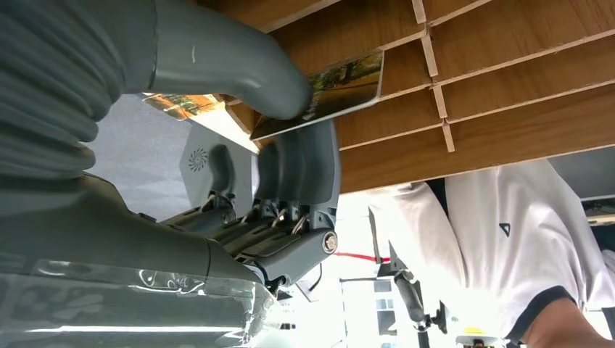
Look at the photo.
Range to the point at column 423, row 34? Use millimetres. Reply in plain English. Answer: The depth of the point at column 423, row 34 is 115 millimetres.
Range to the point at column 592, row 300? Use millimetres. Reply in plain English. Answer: The depth of the point at column 592, row 300 is 576 millimetres.
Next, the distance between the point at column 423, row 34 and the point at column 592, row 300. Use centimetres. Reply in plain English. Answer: From the point at column 423, row 34 to the point at column 592, row 300 it is 71.4 centimetres.
